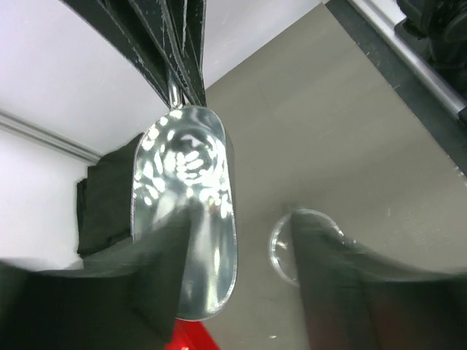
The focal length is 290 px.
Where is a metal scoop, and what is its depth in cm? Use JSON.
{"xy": [182, 163], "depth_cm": 14.6}
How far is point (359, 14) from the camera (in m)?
0.504
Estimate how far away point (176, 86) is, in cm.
17.3
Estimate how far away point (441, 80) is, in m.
0.379
